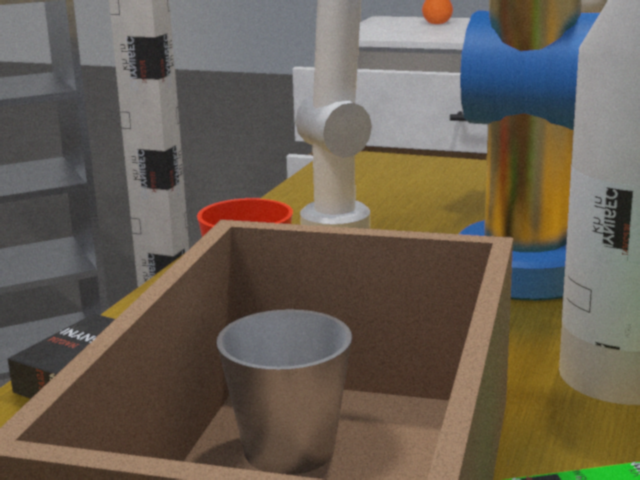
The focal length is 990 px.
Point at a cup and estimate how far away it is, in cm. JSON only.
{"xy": [289, 397], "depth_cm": 57.1}
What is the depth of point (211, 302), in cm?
64.7
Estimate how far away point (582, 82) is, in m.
0.633
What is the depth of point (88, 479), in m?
0.406
